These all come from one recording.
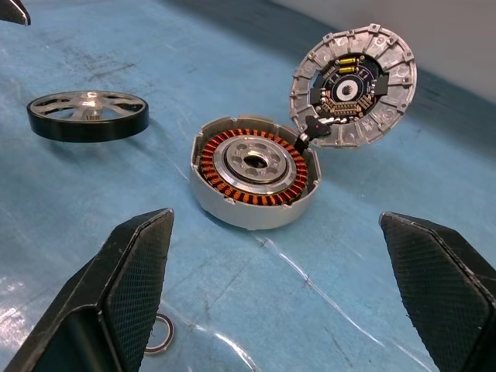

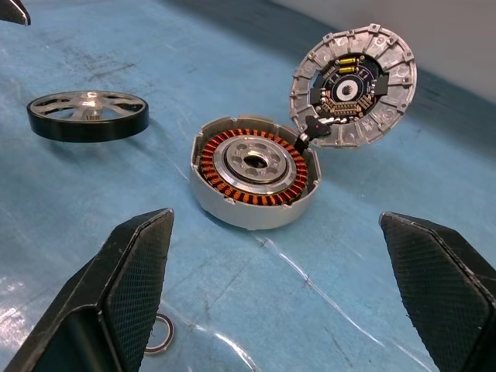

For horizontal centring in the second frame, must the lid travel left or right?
left
